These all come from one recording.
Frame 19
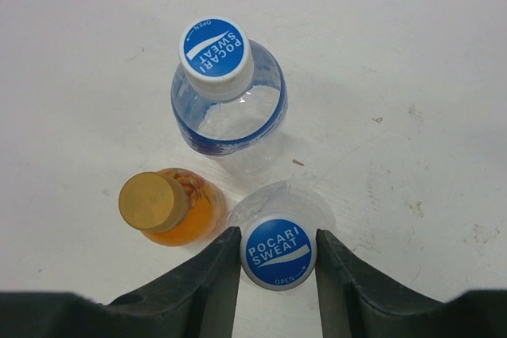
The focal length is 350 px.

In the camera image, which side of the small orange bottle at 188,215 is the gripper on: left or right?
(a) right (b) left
a
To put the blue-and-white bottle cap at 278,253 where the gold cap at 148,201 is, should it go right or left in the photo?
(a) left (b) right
a
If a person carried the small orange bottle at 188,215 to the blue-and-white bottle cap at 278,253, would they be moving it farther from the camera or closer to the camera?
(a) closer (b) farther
a
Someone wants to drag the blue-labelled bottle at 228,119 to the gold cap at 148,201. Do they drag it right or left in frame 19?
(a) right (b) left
b
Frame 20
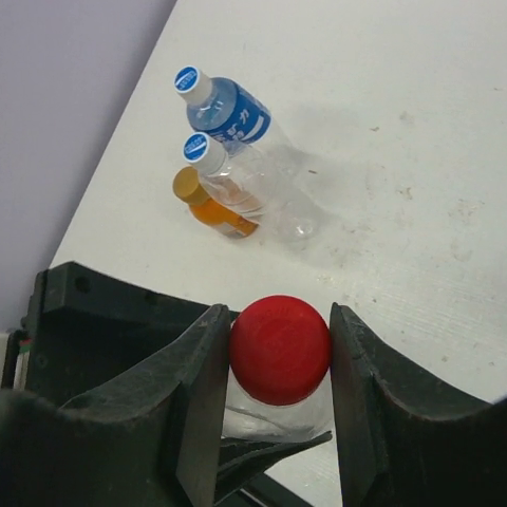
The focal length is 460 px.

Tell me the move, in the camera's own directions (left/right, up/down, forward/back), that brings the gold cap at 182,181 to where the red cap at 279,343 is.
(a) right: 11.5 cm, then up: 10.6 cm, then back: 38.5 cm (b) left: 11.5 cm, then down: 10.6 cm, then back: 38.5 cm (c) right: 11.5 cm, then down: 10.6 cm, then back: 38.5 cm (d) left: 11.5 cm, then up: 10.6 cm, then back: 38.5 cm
c
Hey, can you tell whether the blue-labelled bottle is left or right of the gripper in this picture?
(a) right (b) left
b
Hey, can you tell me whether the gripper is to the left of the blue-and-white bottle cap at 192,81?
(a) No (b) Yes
a
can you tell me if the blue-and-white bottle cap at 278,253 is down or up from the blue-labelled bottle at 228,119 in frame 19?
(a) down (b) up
a
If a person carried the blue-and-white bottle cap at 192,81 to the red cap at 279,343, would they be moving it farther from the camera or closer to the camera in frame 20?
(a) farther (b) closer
b
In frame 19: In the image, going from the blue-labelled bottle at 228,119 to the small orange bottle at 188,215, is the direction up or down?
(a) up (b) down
b
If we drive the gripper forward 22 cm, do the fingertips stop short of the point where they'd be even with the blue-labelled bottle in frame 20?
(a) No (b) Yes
b
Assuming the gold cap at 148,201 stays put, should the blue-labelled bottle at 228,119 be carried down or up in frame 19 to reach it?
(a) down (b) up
a
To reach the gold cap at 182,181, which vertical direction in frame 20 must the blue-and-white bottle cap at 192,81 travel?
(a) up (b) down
b
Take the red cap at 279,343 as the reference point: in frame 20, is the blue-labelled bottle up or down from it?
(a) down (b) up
b
